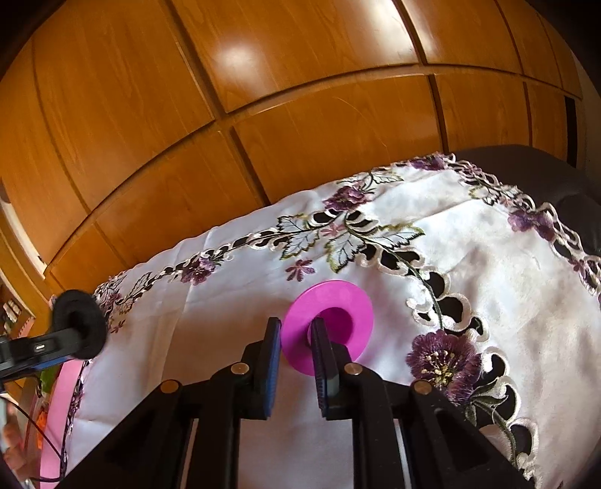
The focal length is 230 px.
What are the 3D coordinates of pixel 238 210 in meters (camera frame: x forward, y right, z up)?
(0.418, -0.108, 0.099)

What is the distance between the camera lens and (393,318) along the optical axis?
138mm

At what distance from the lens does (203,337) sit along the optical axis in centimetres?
18.7

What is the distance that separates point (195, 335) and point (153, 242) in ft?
1.142

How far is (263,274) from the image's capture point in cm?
22.7

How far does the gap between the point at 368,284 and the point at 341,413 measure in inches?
4.57

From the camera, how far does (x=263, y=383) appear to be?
2.82 inches

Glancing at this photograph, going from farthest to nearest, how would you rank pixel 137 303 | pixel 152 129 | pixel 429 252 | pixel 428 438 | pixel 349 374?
pixel 152 129 > pixel 137 303 > pixel 429 252 > pixel 349 374 > pixel 428 438

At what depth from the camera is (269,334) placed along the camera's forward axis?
0.100 m

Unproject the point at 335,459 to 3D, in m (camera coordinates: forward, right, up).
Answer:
(0.085, 0.020, -0.100)

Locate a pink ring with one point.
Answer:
(331,324)

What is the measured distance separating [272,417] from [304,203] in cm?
26.1

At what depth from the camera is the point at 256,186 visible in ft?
1.300

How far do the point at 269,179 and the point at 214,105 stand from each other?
0.549 ft

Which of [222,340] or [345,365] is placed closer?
[345,365]

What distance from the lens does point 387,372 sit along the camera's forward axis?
11.3 cm

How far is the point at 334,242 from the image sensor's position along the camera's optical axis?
0.724 feet
